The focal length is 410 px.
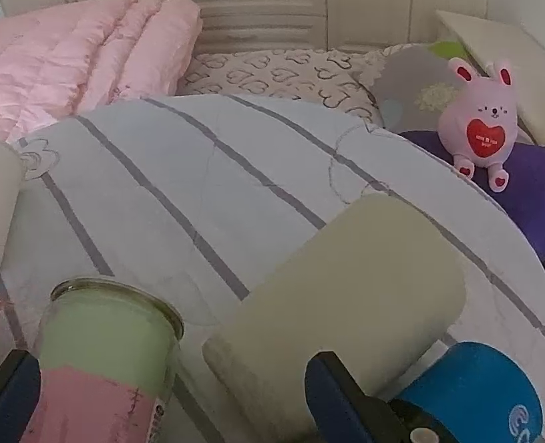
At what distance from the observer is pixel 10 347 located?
0.652 ft

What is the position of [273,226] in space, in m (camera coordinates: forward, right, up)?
(0.266, 0.001, -0.003)

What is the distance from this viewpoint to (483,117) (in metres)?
0.475

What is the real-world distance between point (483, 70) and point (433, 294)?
1162 mm

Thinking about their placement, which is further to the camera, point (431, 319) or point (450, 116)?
point (450, 116)

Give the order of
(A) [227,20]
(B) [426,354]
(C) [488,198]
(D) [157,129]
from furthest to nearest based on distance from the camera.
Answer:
(A) [227,20] → (D) [157,129] → (C) [488,198] → (B) [426,354]

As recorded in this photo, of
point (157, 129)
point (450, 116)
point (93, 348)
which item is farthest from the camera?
point (450, 116)

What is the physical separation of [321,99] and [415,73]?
0.957 feet

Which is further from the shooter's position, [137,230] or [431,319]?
[137,230]

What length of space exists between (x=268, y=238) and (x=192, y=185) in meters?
0.074

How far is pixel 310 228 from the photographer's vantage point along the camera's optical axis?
0.265m

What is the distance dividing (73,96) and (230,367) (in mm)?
832

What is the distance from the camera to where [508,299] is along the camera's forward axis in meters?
0.227

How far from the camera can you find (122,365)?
142 mm

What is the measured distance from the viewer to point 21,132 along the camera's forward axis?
2.300ft

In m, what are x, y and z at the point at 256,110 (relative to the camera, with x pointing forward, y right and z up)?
(0.358, -0.012, 0.098)

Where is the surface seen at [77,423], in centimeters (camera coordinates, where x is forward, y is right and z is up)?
(11.9, -6.5, -7.1)

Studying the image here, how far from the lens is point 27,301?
222 mm

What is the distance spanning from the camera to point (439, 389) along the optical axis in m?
0.140

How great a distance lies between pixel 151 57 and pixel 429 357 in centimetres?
101.4

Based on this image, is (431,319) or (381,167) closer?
(431,319)

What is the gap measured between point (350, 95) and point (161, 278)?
107.9 centimetres

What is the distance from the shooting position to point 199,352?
8.07 inches
